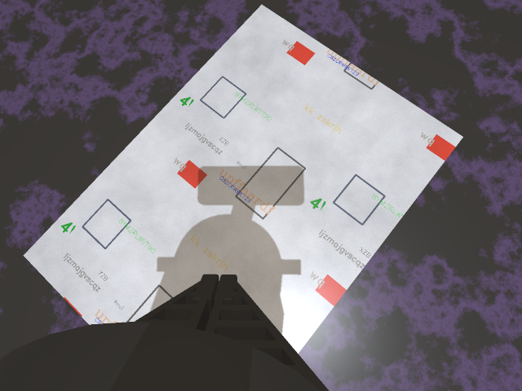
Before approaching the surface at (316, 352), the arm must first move 0.055 m to the right and 0.094 m down.
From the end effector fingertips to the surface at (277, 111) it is 0.173 m.
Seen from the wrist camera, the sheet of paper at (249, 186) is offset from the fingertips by 0.006 m to the right.
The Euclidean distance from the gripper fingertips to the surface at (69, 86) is 0.254 m.
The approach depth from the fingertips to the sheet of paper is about 0.126 m.
